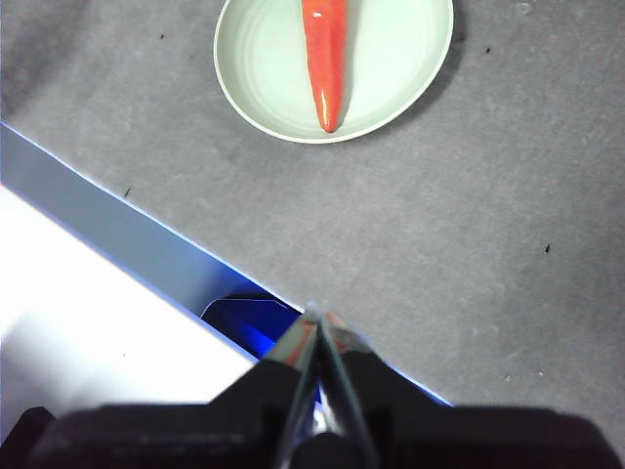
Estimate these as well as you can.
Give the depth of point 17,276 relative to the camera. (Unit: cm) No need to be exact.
40 cm

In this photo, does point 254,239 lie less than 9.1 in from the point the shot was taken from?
No

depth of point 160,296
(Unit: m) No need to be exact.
0.37 m

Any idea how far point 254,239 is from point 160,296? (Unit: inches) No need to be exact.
4 in

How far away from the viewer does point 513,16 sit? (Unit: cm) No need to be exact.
36 cm

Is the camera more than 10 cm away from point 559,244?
Yes

